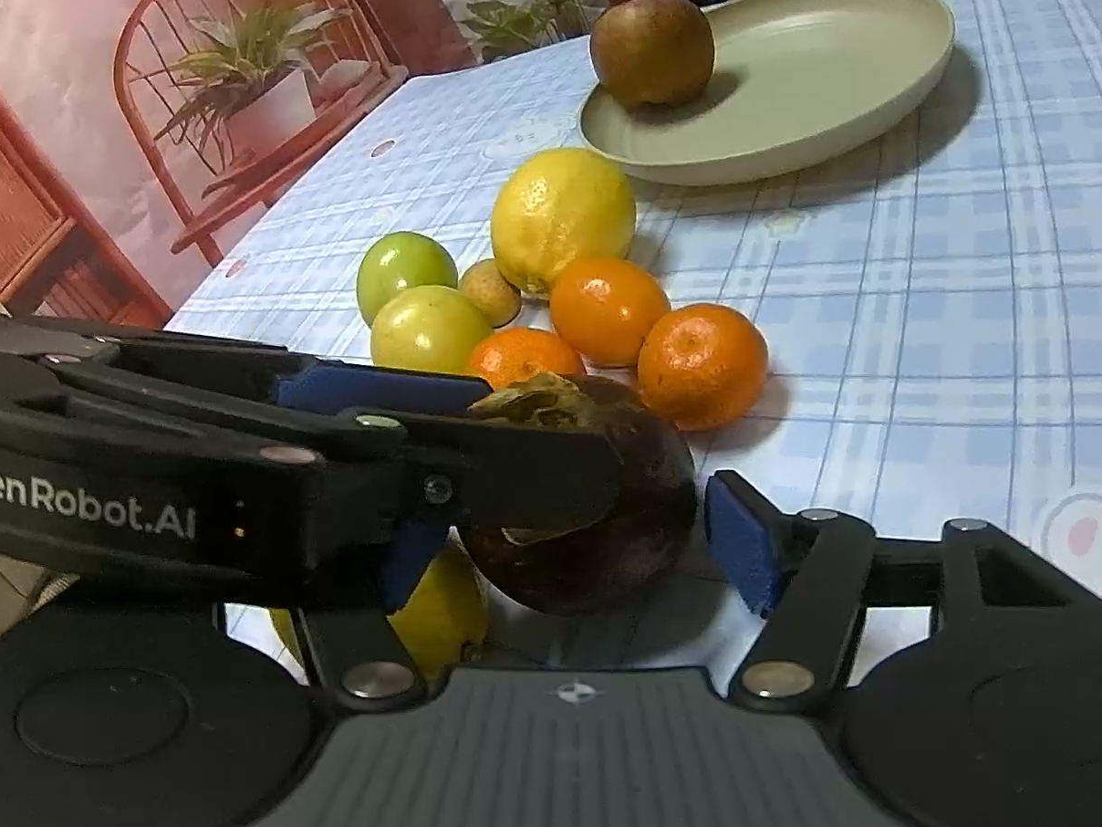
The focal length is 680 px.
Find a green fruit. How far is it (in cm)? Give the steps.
Location: (400, 259)
Endpoints: (357, 290), (445, 250)
Size in pixels = √((445 - 357)² + (290 - 250)²) = 97 px
Actual size ≈ 4.2 cm
Distance = focal length × actual size / size in pixels = 680 × 4.2 / 97 = 29.4 cm
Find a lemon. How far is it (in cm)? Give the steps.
Location: (568, 205)
Endpoints: (493, 251), (627, 180)
Size in pixels = √((627 - 493)² + (251 - 180)²) = 152 px
Actual size ≈ 5.6 cm
Distance = focal length × actual size / size in pixels = 680 × 5.6 / 152 = 25.1 cm
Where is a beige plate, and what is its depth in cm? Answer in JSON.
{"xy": [821, 65], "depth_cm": 31.3}
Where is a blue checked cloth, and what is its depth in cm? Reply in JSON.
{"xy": [1034, 312], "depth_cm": 16.9}
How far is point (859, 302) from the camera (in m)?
0.206
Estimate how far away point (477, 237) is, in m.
0.351
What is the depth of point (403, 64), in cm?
98.3
